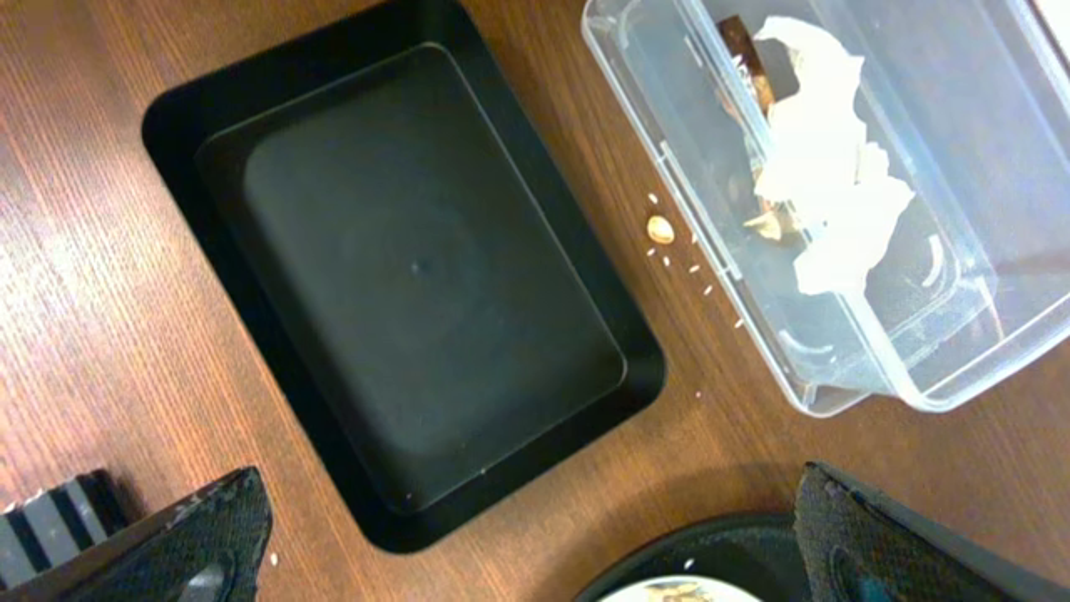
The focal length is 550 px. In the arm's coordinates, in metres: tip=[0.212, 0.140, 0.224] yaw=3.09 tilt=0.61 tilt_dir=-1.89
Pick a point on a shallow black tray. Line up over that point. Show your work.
Shallow black tray: pixel (458, 345)
Where the gripper would land: (463, 408)
Error right in the image: about -0.004 m
Error up in the image: about 0.037 m
Image right, in the arm's axes = (cos(yaw), sin(yaw)) = (cos(3.09), sin(3.09)) = (-0.999, 0.052)
Image up, in the arm's axes = (-sin(yaw), cos(yaw)) = (-0.052, -0.999)
Move = error right * image right + error up * image up = -0.004 * (-0.999, 0.052) + 0.037 * (-0.052, -0.999) = (0.002, -0.037) m
Target = tip + move = (0.212, 0.140) + (0.002, -0.037) = (0.214, 0.103) m
Distance to move = sqrt(0.002^2 + (-0.037)^2) = 0.037 m
Lined up to begin with (within 0.02 m)? 0.037 >= 0.02, so no
